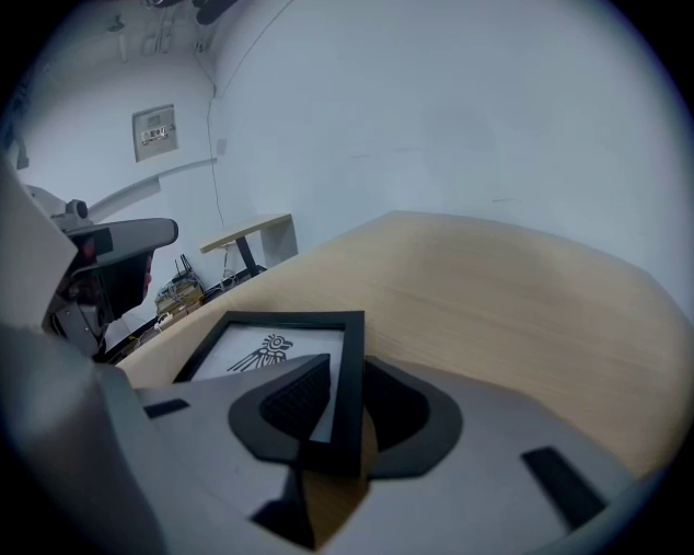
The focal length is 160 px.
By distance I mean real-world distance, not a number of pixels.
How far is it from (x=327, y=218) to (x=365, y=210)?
227mm

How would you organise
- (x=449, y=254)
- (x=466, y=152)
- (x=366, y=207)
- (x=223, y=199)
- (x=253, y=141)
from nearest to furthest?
(x=449, y=254)
(x=466, y=152)
(x=366, y=207)
(x=253, y=141)
(x=223, y=199)

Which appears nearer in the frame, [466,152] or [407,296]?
[407,296]

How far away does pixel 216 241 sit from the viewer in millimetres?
702

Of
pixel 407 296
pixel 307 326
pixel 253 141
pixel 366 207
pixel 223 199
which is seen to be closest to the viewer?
pixel 307 326

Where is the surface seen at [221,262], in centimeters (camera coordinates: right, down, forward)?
(-137.7, -16.6, 156.6)

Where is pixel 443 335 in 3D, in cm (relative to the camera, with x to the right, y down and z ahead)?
(8.7, 5.2, 13.1)

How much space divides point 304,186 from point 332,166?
0.22m

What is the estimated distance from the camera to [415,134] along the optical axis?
38.7 cm

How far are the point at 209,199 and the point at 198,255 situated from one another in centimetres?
57.4

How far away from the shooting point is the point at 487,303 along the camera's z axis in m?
0.15

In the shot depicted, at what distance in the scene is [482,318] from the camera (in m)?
0.14

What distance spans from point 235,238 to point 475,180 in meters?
1.05

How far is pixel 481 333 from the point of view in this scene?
0.12 meters

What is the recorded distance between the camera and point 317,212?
820mm

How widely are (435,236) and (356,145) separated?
0.48 meters

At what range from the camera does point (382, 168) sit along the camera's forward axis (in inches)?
20.13

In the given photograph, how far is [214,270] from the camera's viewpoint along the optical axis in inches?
60.09

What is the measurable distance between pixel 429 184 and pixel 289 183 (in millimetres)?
745

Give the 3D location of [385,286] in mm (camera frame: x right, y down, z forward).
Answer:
(48, 11, 202)

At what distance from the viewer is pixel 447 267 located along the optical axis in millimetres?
218

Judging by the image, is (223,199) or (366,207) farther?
(223,199)

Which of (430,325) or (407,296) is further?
(407,296)
